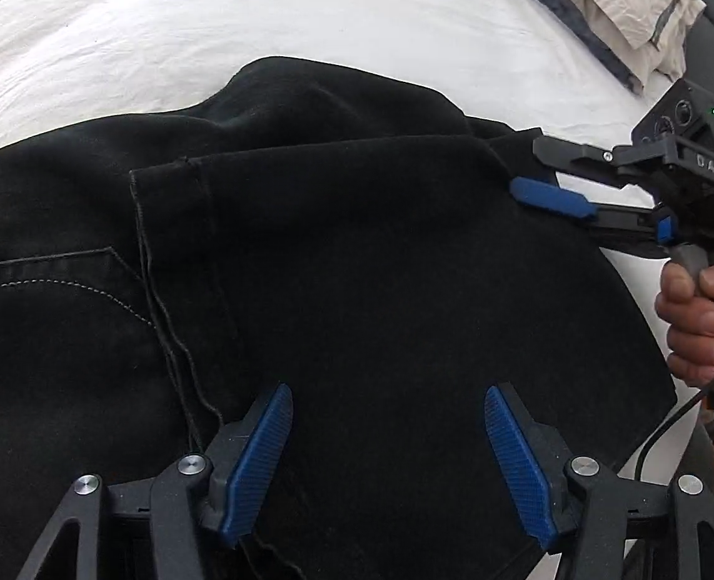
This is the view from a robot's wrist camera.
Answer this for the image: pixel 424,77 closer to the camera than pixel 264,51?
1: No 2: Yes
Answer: 1
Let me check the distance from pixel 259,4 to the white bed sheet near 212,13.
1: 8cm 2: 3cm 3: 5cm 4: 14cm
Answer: 3
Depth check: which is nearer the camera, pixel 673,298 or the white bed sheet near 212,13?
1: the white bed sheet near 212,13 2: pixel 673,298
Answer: 2
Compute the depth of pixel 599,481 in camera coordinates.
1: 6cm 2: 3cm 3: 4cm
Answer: 1
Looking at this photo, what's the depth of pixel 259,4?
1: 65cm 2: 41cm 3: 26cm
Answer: 3
